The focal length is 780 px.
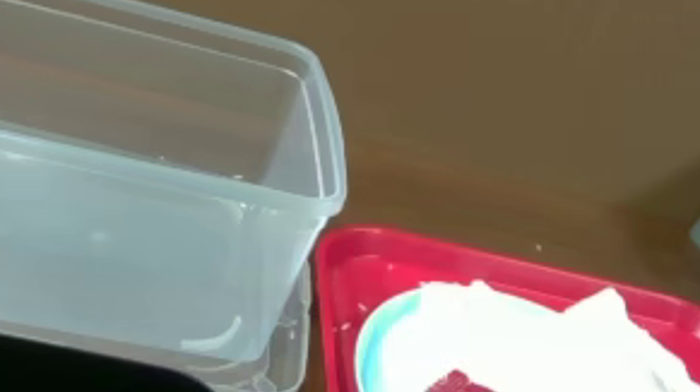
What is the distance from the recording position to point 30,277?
31.6 cm

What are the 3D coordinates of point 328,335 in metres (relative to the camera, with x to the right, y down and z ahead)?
(-0.011, 0.068, 0.380)

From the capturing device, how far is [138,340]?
0.345 meters

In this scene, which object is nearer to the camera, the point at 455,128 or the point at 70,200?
the point at 70,200

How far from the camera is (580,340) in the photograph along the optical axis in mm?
423

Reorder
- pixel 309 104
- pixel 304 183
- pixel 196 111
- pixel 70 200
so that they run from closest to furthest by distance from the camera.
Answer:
pixel 70 200 → pixel 304 183 → pixel 309 104 → pixel 196 111

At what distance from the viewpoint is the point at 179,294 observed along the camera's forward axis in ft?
1.080

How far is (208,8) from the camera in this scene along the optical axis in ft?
1.873

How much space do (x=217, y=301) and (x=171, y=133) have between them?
163mm

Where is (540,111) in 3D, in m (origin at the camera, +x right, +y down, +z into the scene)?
(0.152, -0.067, 0.639)

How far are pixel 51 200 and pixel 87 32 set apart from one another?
0.173m

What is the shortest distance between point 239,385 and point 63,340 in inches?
3.11

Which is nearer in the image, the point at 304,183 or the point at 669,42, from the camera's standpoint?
the point at 304,183

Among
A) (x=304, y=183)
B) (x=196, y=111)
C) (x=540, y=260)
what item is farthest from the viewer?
(x=540, y=260)

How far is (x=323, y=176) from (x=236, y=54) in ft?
0.456

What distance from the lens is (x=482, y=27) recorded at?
23.51 inches

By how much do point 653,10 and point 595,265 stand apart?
0.654 feet

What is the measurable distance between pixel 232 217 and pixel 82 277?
0.235 ft

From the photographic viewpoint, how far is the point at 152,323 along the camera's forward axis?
1.116ft

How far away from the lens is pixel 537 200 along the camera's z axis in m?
0.647

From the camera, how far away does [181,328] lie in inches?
13.54

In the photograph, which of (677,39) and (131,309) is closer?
(131,309)

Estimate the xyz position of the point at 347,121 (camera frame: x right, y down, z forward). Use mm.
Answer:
(-3, -59, 627)
